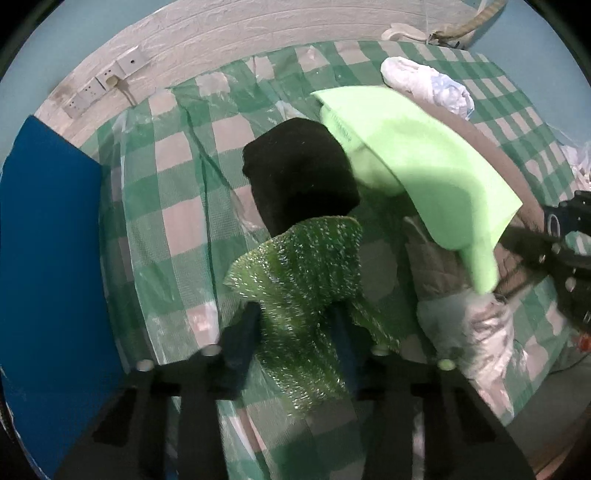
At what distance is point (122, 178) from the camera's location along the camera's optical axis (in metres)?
0.14

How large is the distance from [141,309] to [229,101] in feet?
0.58

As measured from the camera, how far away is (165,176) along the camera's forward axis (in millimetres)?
142

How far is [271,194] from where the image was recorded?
103mm

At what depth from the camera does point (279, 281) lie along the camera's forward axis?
102mm

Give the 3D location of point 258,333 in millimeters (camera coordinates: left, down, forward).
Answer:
(17, 41, 104)

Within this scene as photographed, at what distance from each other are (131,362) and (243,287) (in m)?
0.11

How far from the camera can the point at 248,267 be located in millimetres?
104

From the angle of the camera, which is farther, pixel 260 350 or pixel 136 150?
pixel 136 150

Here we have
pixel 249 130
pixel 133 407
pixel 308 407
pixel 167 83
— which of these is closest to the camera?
pixel 133 407

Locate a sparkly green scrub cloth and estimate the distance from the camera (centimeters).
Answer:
(299, 273), 10.1 centimeters

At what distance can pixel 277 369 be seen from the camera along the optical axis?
11.3cm

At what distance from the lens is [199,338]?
0.12 metres

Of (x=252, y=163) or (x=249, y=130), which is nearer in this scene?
(x=252, y=163)

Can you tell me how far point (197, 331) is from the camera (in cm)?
11.8

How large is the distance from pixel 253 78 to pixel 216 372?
0.22m

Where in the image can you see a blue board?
[48,266]

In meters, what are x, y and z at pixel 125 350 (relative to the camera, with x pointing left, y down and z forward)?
(0.123, 0.074, 0.119)

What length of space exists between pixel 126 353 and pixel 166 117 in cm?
19.7
